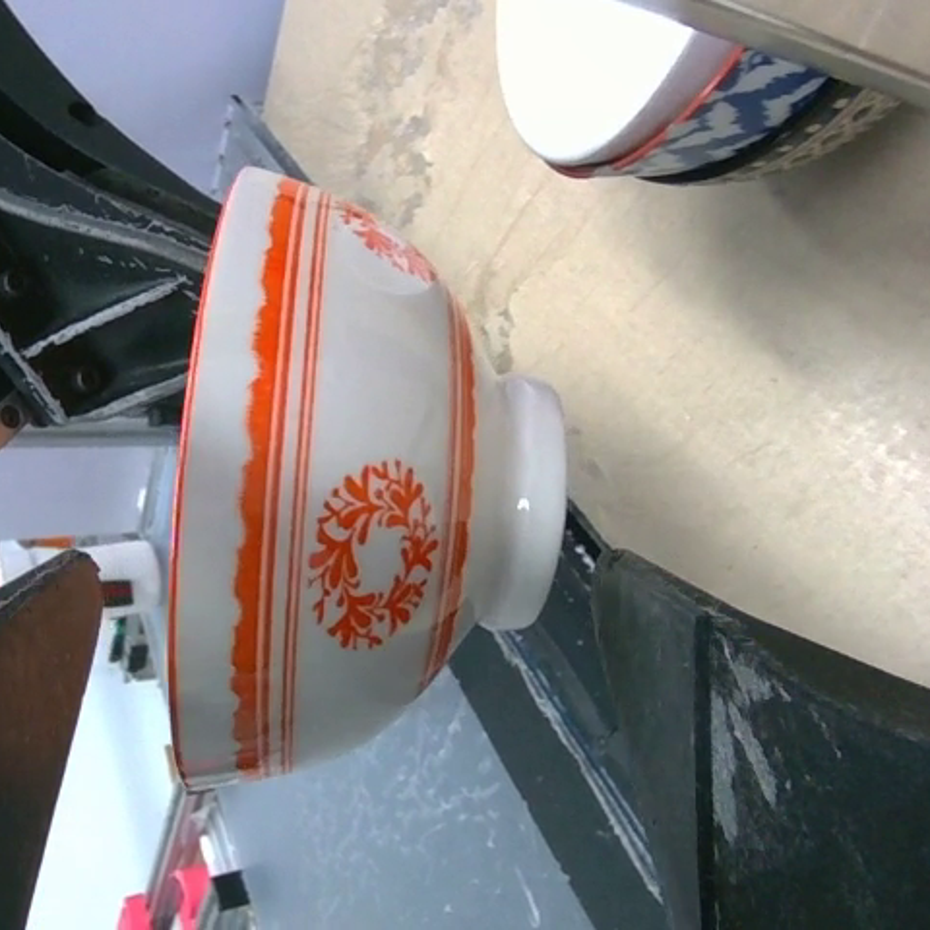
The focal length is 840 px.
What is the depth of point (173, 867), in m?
0.866
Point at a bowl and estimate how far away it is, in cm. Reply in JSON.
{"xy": [371, 489], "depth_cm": 12.0}
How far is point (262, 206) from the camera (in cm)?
13.2
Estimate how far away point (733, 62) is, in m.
0.164
